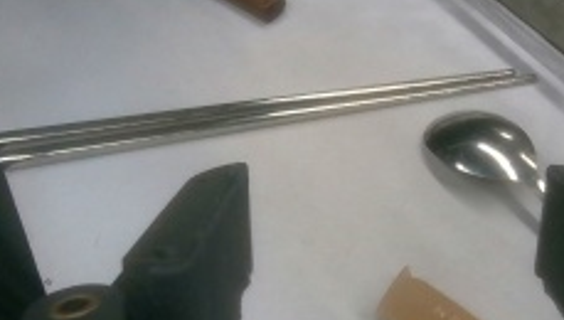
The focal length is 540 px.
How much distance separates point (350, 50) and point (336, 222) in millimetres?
95

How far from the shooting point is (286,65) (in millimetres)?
261

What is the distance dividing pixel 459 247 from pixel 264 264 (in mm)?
75

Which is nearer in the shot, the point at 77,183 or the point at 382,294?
the point at 382,294

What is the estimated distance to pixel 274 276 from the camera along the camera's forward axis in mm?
202

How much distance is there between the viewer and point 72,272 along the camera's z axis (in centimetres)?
21.4

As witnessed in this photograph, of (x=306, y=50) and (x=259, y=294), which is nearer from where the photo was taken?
(x=259, y=294)

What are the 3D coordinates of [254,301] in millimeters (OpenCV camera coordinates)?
(-9, 52, 198)

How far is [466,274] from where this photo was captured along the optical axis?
0.192 metres

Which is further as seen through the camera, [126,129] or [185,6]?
[185,6]

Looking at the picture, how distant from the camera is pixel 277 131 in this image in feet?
0.785

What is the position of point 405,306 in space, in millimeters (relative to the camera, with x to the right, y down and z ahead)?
(41, 49, 175)

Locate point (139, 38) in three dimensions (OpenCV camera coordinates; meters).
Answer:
(-0.071, -0.062, 0.283)

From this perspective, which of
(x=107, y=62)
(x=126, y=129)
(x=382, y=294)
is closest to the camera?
(x=382, y=294)

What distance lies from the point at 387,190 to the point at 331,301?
0.169ft

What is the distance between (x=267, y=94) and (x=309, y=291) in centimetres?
9.8

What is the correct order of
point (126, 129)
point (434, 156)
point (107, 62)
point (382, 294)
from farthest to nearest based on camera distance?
point (107, 62), point (126, 129), point (434, 156), point (382, 294)

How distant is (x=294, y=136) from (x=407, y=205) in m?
0.059

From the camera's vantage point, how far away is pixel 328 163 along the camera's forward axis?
8.93 inches

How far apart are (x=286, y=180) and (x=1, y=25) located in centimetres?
18.4

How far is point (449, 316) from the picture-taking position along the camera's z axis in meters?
0.170

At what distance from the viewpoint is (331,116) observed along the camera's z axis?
24.0 cm

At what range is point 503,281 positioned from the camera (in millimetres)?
189
